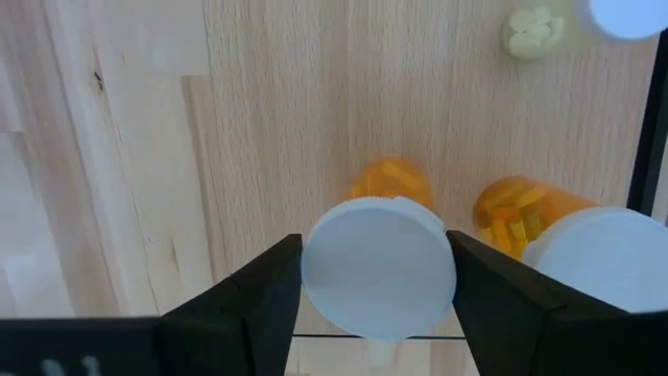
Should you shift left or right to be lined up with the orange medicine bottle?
Right.
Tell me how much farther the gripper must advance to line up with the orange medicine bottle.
Around 5.2 centimeters.
